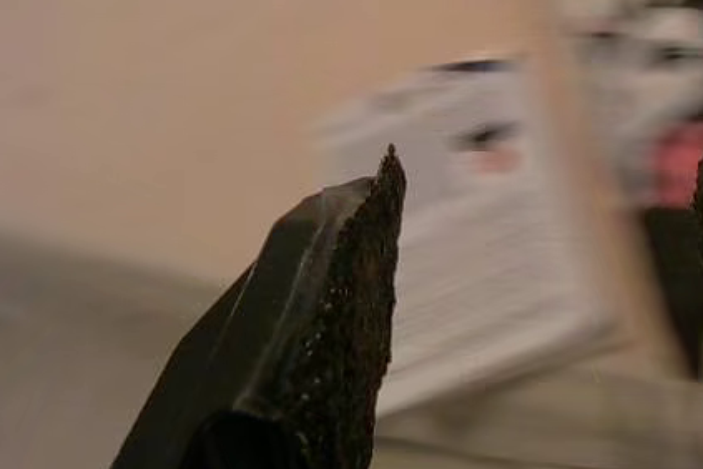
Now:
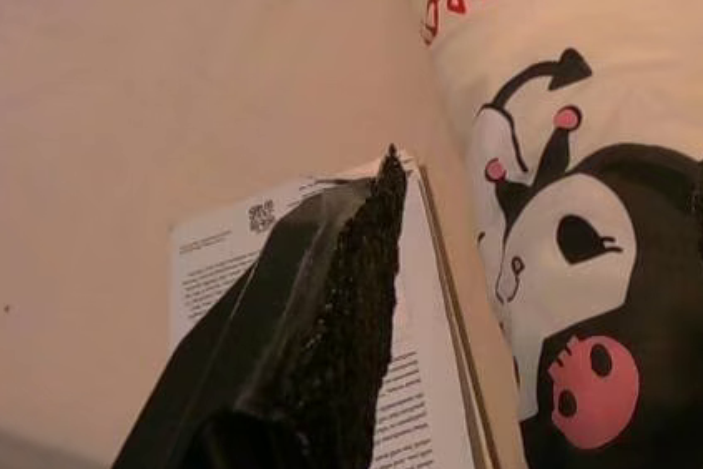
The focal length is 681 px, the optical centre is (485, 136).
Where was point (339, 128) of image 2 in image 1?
[451, 31]
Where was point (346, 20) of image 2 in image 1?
out of view
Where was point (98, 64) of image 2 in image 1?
[237, 3]
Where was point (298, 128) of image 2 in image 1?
[415, 35]
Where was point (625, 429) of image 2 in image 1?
out of view
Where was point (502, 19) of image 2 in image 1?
out of view
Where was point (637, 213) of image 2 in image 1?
out of view
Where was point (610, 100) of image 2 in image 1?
out of view
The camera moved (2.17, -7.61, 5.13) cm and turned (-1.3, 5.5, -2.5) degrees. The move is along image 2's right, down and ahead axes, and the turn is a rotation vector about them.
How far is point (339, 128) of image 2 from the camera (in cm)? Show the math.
In image 1: (451, 31)
Lens distortion: small
Without the rotation = (451, 31) rotated by (1.3, -5.5, 2.5) degrees = (390, 11)
Disparity in y = 11 - 128 = -117 px
Pixels from centre = 11 - 136 = -125 px
Depth = (focal length * move down - pixels from centre * move ahead) / disparity = (681 * (-7.61) - (-125) * 5.13) / (-117) = (-5182.41 - (-641.25)) / (-117) = -4541.16 / (-117) = 38.8 cm
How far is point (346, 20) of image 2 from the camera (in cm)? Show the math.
In image 1: out of view, so can't triangulate
Depth by eye ~ 44.1 cm
